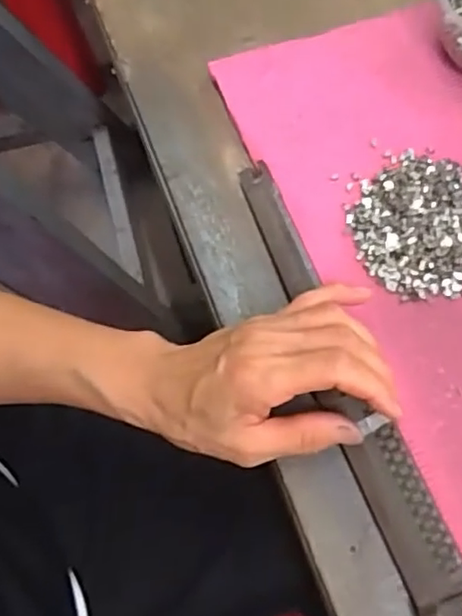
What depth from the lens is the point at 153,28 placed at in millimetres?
451

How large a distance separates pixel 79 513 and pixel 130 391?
0.157 m

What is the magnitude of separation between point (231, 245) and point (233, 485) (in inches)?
6.98

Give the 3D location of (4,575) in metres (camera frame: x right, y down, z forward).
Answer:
(-0.134, 0.160, 0.421)

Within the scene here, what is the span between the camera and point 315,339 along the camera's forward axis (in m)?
0.319

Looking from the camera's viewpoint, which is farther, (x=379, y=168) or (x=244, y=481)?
(x=244, y=481)

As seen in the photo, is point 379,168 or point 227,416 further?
point 379,168

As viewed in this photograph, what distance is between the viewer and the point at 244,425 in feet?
1.073

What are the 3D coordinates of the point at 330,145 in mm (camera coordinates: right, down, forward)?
(68, -112, 401)

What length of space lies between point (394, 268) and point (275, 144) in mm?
118

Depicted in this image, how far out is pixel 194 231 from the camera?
15.81 inches

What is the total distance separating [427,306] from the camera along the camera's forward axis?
1.197ft

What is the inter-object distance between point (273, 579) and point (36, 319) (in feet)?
0.822

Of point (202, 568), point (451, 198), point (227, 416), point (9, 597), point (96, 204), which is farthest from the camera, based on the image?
point (96, 204)

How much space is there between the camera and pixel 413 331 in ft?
1.186

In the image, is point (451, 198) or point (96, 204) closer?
point (451, 198)

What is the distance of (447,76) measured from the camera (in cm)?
41.5

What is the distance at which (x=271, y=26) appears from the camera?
454 millimetres

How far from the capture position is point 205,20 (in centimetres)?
45.3

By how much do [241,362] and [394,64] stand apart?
25.9 cm

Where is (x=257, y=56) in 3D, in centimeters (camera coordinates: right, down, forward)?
(1.9, -18.4, 42.6)

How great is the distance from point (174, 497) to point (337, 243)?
0.722 ft

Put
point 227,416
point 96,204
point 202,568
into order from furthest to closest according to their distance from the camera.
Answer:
point 96,204 → point 202,568 → point 227,416
